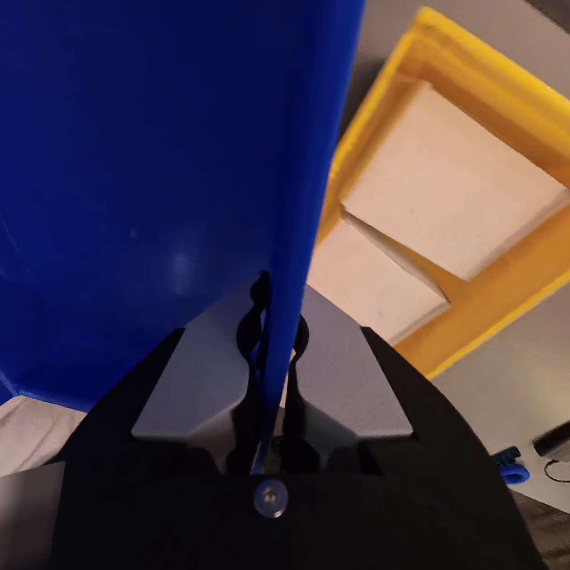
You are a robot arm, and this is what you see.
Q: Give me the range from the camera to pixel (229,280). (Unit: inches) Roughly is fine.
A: 7in
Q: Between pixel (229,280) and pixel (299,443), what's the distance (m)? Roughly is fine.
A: 0.25m
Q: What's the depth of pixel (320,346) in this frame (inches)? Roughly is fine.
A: 3in
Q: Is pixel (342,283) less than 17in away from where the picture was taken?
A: yes
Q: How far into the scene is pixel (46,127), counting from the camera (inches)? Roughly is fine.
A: 6in
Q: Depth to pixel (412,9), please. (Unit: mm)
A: 239mm
